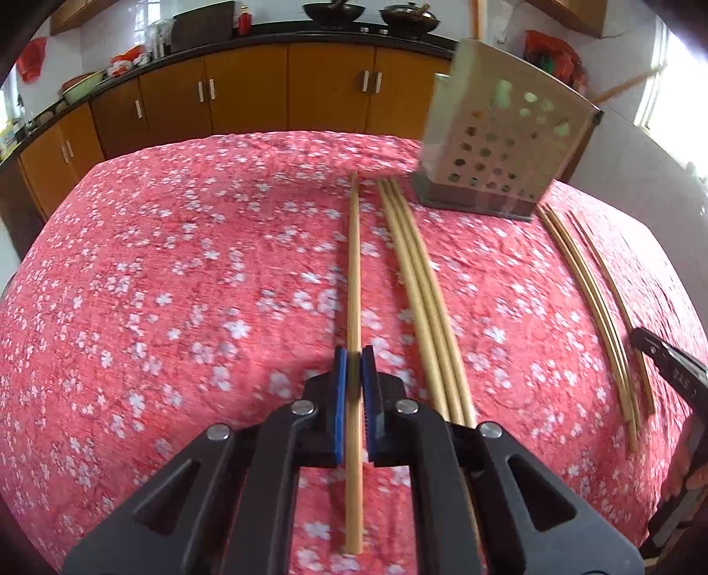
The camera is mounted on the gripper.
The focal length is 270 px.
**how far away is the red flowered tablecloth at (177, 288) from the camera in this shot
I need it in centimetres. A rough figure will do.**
~14 cm.

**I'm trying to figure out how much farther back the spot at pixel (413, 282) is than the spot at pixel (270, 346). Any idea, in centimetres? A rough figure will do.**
~3 cm.

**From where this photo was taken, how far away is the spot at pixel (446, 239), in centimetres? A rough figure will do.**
~19 cm.

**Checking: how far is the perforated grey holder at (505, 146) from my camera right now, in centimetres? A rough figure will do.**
~16 cm.

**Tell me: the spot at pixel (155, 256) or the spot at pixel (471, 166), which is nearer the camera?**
The spot at pixel (155, 256).

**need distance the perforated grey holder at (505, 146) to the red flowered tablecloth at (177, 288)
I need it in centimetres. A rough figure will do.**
~25 cm.

